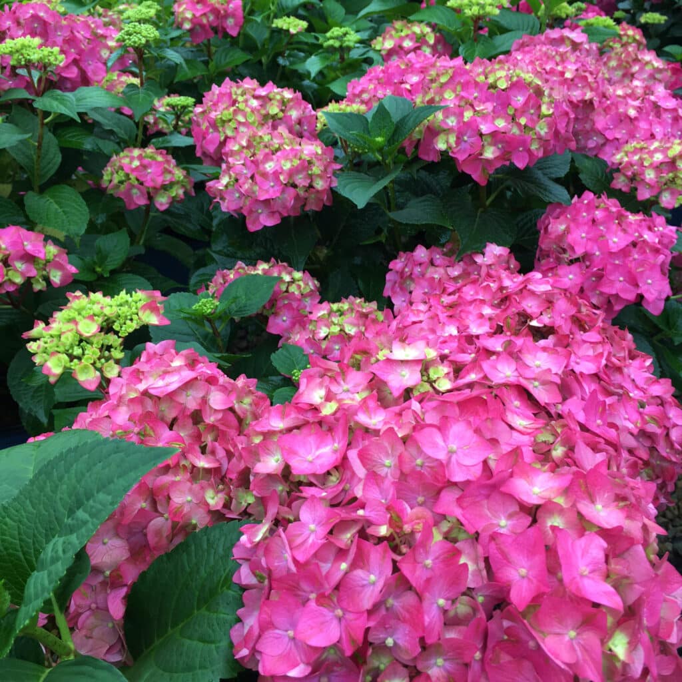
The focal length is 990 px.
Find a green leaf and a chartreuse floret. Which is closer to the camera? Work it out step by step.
Green leaf: at (28, 390), depth ~ 88.5 cm
Chartreuse floret: at (92, 334), depth ~ 71.1 cm
Compare the depths: 71.1 < 88.5
Closer: chartreuse floret
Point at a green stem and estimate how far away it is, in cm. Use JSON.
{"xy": [38, 150], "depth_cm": 93.7}
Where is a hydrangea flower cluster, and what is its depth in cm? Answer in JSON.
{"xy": [170, 485], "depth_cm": 57.6}
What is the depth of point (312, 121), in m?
0.967
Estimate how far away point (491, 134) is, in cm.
82.2
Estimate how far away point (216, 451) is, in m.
0.607
